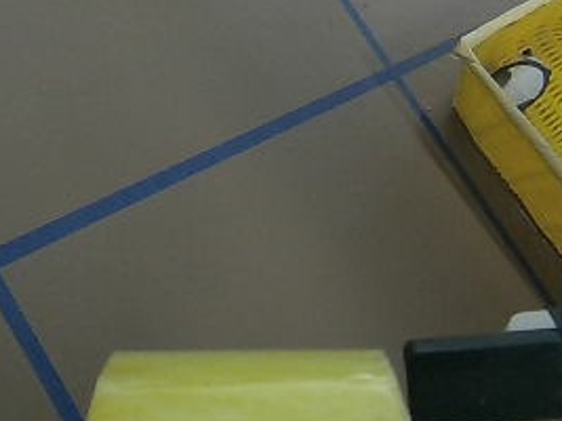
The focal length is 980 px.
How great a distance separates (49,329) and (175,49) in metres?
0.217

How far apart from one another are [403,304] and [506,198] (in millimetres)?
173

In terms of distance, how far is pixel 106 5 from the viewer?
1.907 ft

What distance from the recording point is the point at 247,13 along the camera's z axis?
66.8cm

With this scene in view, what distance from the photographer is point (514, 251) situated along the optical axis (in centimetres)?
74.5

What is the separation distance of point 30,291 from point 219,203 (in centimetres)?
14.4

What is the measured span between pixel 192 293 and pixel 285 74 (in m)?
0.200

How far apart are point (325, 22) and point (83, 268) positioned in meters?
0.316

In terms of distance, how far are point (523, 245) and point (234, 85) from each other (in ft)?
0.870

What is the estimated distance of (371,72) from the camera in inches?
28.76

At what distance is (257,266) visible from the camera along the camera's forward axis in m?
0.570

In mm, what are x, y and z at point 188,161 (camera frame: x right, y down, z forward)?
(-54, -29, 571)

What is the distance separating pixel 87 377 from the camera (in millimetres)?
466

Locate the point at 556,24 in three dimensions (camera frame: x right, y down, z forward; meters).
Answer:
(0.246, -0.168, 0.901)

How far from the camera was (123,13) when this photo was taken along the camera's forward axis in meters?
0.588

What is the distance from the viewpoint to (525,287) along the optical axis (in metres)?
0.731

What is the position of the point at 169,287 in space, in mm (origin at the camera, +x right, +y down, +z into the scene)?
(-59, 41, 521)

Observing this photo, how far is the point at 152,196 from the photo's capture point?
541 mm
